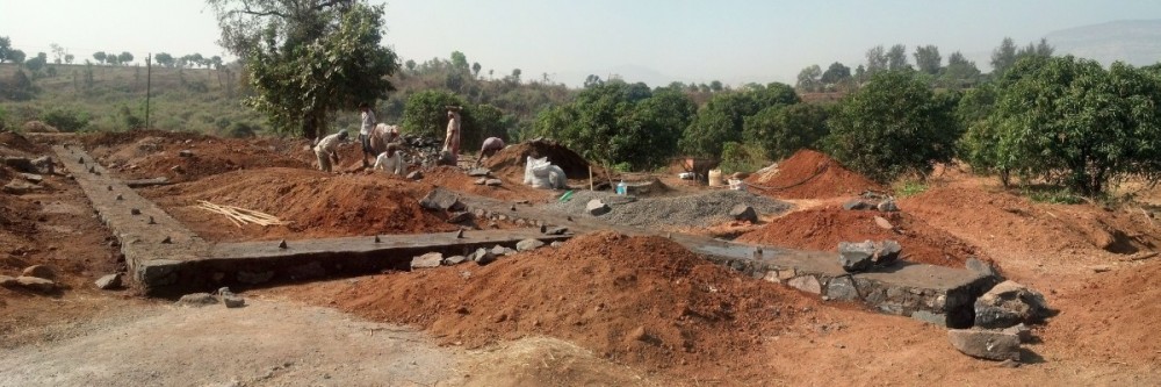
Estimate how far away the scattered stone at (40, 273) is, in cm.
677.7
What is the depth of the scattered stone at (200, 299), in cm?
636.3
